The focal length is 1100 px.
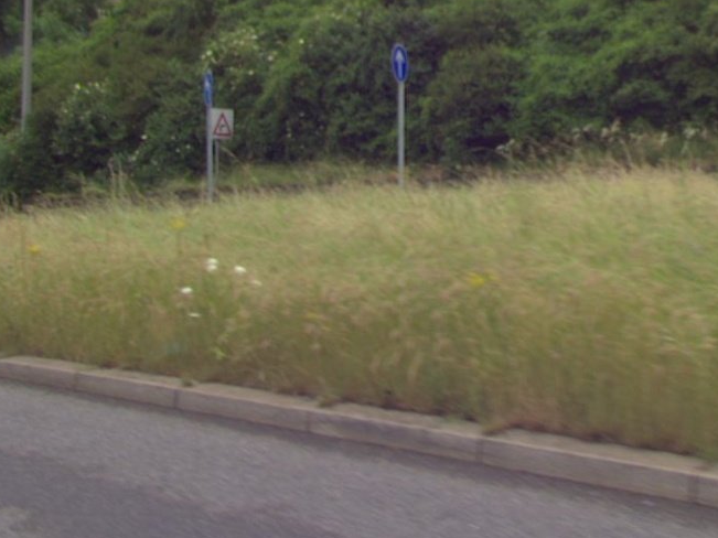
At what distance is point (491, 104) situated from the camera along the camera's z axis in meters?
27.5

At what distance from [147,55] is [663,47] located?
23.6 m

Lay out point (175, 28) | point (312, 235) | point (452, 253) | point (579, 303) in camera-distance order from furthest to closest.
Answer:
1. point (175, 28)
2. point (312, 235)
3. point (452, 253)
4. point (579, 303)

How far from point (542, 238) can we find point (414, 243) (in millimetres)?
978

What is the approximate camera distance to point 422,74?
30718mm

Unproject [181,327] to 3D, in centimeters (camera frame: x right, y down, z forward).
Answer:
(-129, 41, 820)

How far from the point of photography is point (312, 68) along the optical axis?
3283cm

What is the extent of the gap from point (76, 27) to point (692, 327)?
53025mm

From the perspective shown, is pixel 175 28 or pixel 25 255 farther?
pixel 175 28

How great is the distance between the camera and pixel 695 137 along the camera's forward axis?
907 inches

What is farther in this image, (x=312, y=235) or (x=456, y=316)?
(x=312, y=235)

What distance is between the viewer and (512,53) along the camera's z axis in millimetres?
28813

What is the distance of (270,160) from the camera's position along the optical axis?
3485 cm

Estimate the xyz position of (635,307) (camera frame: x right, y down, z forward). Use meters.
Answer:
(1.55, 0.20, 6.15)

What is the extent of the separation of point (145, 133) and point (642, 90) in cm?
1900

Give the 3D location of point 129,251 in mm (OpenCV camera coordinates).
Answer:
(-1936, -148, 9412)

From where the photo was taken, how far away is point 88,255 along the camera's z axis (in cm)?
1055

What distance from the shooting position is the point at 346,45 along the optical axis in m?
33.4

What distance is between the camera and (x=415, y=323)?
712 centimetres

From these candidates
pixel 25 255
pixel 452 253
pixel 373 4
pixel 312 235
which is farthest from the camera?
pixel 373 4

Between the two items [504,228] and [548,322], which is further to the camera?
[504,228]

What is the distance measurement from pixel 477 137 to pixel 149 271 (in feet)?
63.8

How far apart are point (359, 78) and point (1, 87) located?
21.3 m
